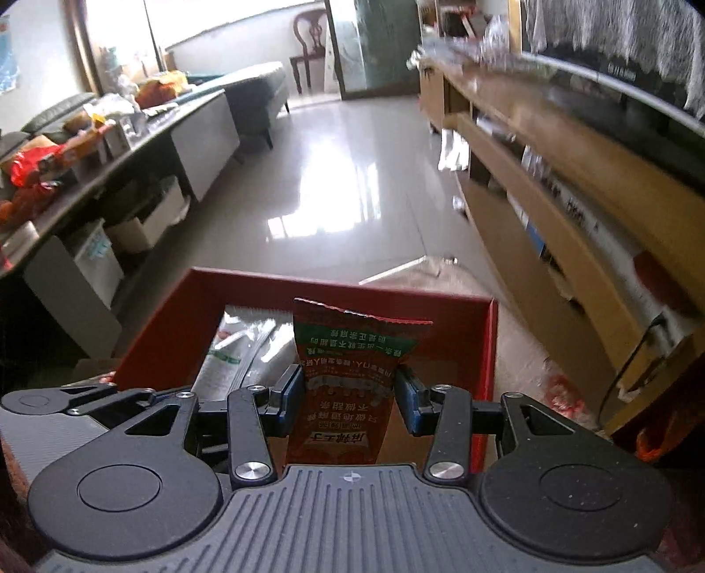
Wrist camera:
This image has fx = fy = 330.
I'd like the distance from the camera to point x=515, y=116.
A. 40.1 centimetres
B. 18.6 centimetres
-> A.
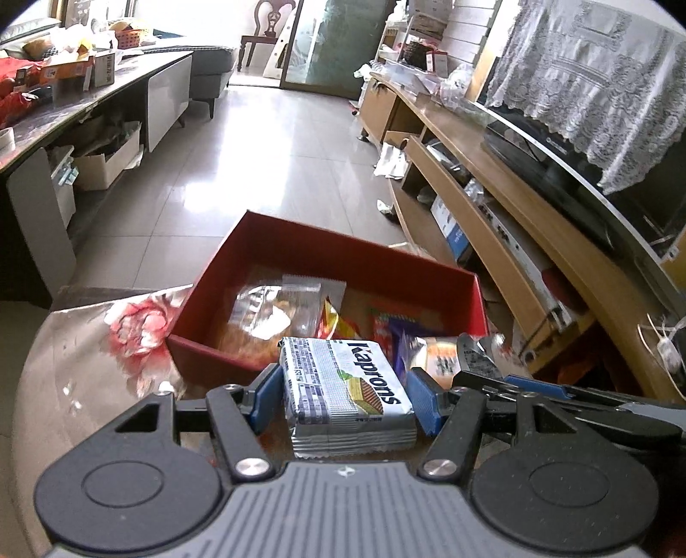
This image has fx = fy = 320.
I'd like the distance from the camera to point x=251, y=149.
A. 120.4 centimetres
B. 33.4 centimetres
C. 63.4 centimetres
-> A.
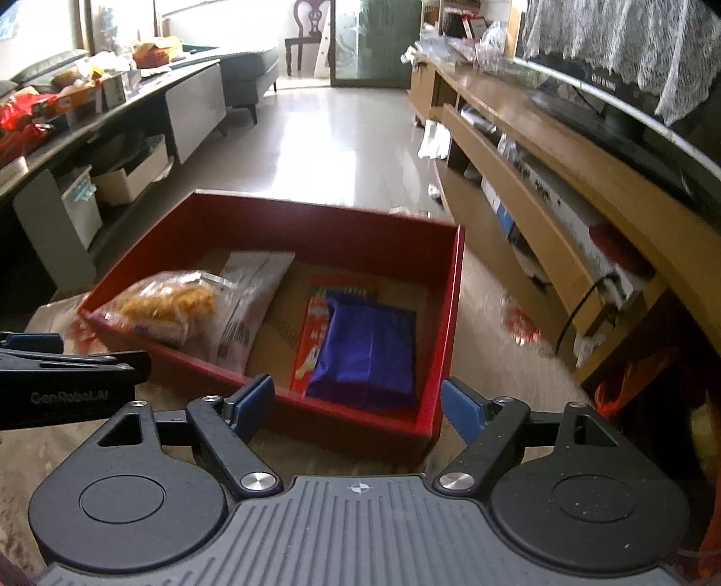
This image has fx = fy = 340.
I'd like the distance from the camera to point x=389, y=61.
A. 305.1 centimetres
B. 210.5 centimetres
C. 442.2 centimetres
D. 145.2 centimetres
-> B.
